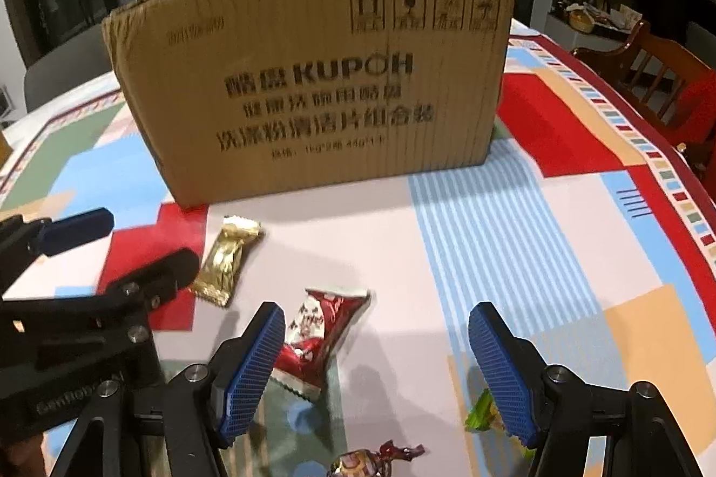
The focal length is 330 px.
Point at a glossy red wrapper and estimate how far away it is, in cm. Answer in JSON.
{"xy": [324, 313], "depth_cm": 15.6}
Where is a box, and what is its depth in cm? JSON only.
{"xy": [343, 65], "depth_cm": 16.3}
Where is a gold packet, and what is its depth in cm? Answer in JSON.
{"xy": [214, 284], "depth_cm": 18.0}
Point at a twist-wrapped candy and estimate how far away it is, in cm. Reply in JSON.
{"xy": [358, 474], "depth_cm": 10.8}
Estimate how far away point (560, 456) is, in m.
0.05
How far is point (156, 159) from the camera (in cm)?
18.1
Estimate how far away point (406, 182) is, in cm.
23.3
